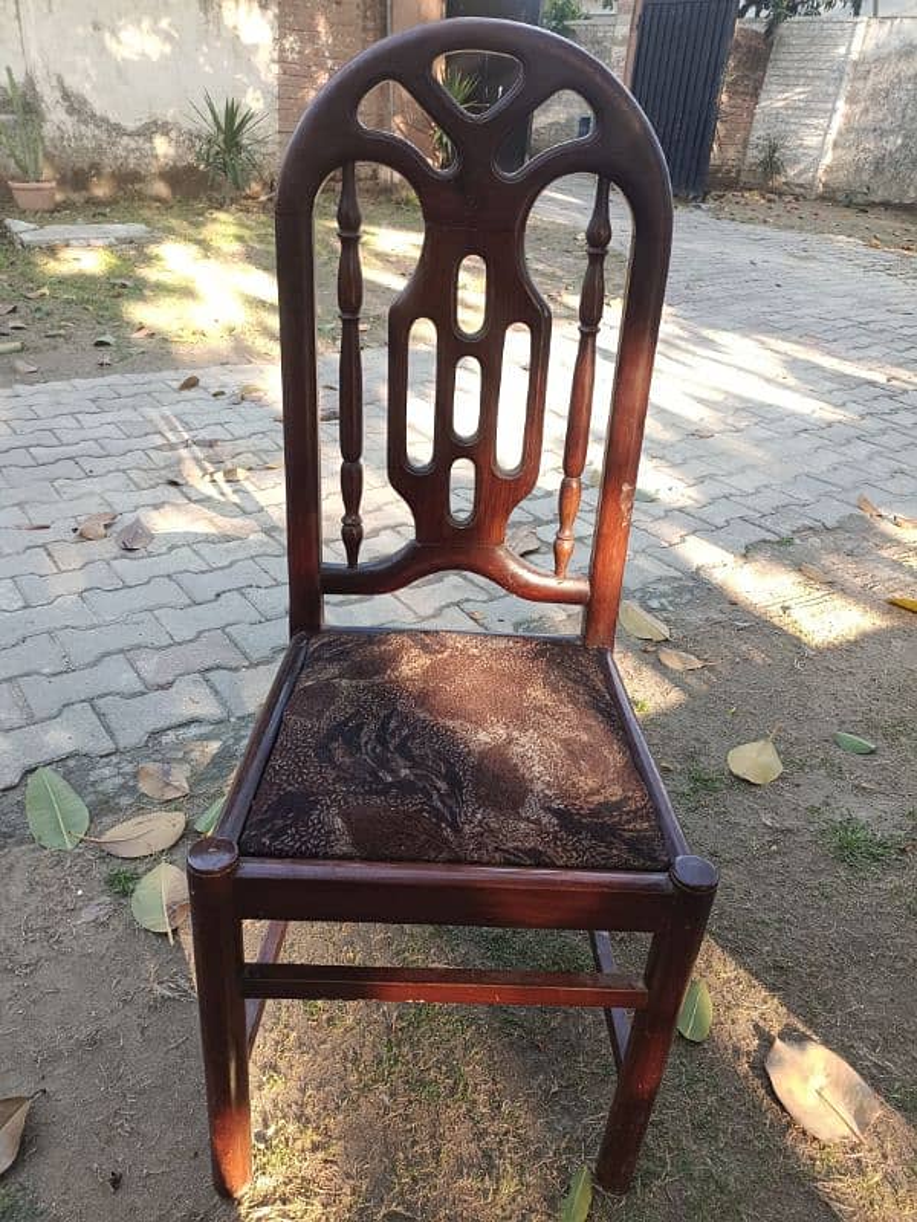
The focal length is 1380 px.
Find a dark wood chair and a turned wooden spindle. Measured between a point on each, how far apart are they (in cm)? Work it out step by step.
Dark wood chair: at (454, 706), depth ~ 141.2 cm
Turned wooden spindle: at (350, 364), depth ~ 147.3 cm
Gap in the image plane ~ 37.8 cm
Depth gap = 147.3 - 141.2 = 6.1 cm
Straight-line distance = sqrt(gap in the image plane**2 + depth gap**2) = sqrt(37.8**2 + 6.1**2) = 38.3 cm
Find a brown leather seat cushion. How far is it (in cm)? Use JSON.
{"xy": [453, 758], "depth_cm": 133.3}
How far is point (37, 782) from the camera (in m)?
1.823
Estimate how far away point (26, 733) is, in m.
1.929
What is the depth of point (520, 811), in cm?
127.4
